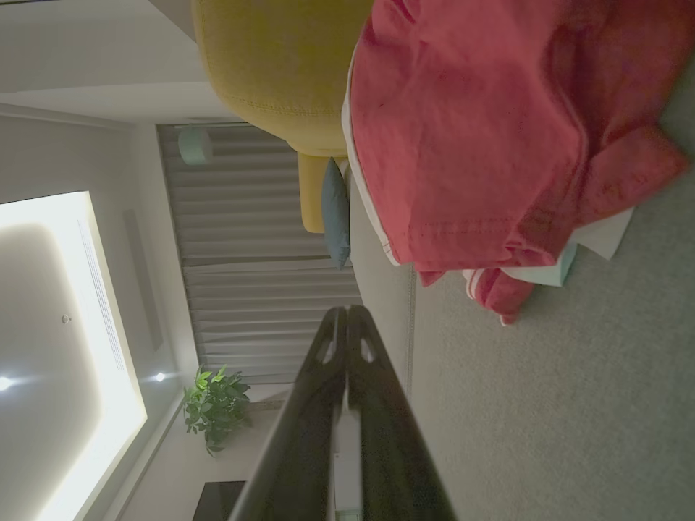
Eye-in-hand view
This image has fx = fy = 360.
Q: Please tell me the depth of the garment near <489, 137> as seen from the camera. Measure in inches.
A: 6.0 in
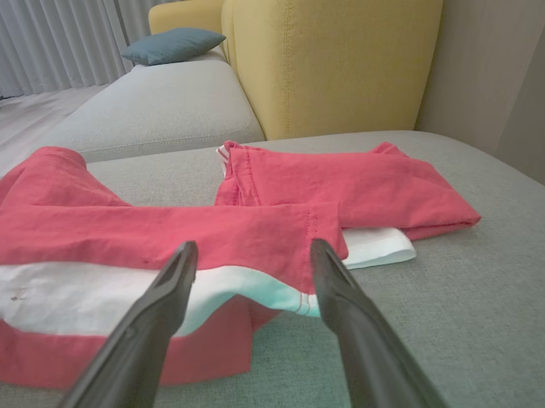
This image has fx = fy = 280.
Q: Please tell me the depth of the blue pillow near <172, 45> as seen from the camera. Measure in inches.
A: 59.6 in
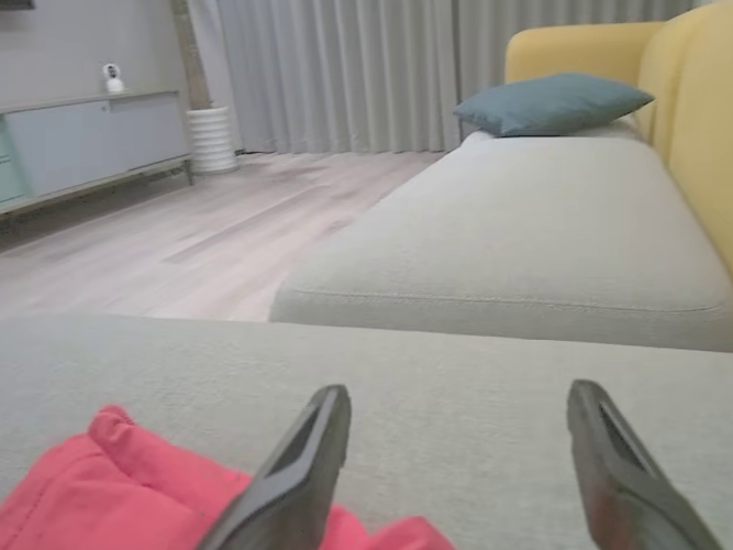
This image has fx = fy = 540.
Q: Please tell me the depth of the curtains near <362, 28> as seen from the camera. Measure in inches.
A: 151.1 in
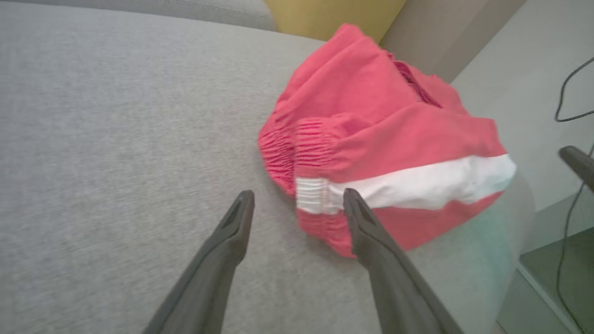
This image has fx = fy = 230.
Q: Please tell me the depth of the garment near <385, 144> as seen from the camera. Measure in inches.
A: 5.1 in
